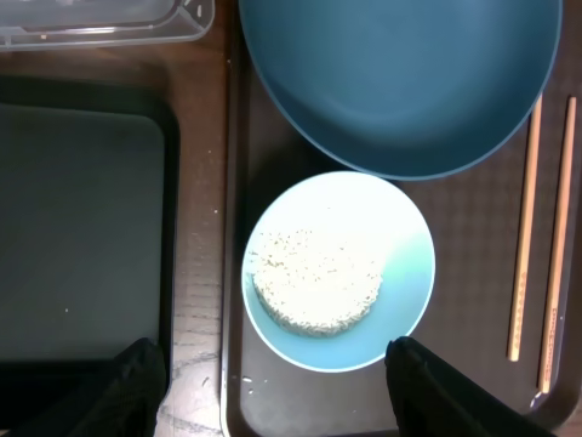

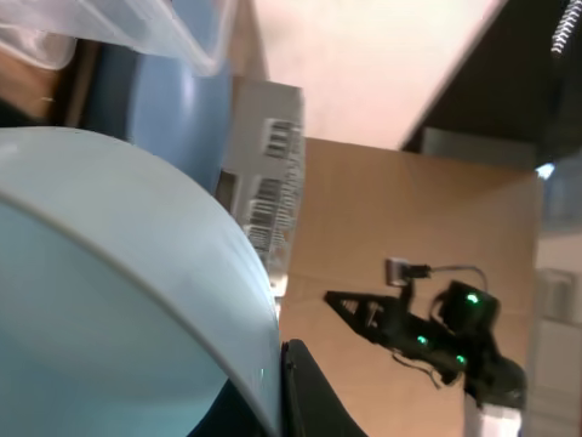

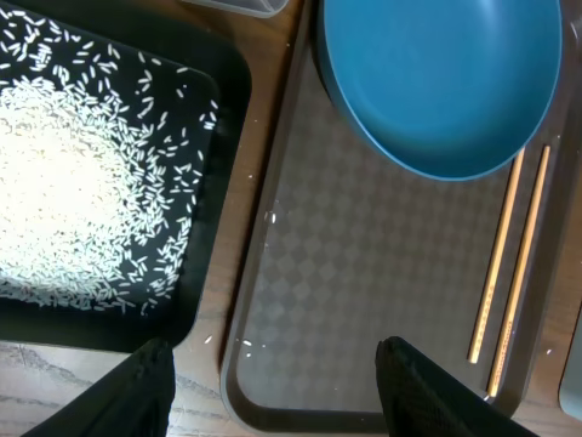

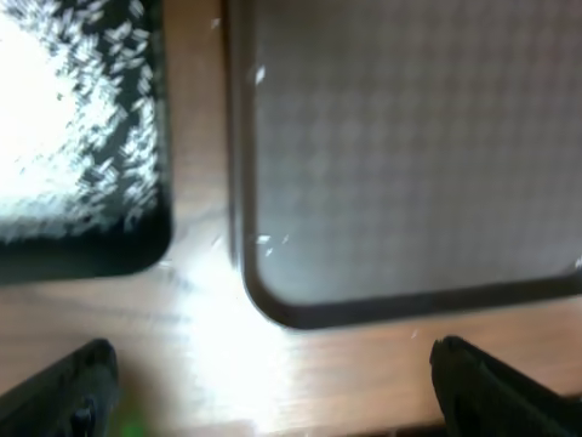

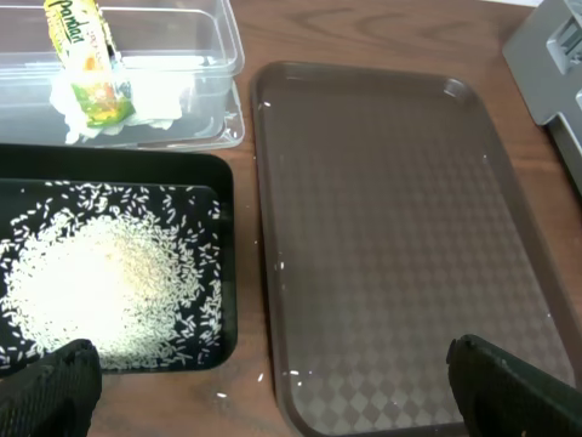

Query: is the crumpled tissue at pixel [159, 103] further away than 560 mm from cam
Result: No.
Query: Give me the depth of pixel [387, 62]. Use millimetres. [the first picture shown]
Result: 273 mm.
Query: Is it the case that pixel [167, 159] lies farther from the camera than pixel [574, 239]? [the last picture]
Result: No.
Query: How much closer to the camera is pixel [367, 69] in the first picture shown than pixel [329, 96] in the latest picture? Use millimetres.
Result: 205 mm.
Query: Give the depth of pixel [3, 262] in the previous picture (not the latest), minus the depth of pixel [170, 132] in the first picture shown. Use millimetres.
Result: -57 mm.
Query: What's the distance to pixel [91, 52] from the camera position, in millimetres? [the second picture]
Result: 230 mm.
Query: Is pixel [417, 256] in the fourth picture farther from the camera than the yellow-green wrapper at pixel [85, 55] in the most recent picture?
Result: No.
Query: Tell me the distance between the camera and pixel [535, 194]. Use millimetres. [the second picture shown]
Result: 1115 mm.
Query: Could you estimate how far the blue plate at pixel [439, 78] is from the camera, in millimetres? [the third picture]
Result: 323 mm.
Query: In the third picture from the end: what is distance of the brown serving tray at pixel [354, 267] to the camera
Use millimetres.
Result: 313 mm.
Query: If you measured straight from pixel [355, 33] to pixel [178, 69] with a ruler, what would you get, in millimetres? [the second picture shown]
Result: 415 mm.
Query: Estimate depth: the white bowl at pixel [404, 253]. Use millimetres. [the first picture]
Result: 261 mm.
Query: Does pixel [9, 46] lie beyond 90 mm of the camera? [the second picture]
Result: Yes.
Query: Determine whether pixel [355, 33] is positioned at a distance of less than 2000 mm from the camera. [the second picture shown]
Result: Yes.
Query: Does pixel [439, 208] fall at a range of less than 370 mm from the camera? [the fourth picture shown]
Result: Yes.
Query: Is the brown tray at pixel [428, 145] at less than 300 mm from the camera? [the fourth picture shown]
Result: Yes.
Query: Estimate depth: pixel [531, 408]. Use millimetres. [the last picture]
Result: 66 mm.
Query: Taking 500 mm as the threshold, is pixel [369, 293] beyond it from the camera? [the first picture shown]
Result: No.
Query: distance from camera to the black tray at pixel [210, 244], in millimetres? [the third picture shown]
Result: 248 mm.
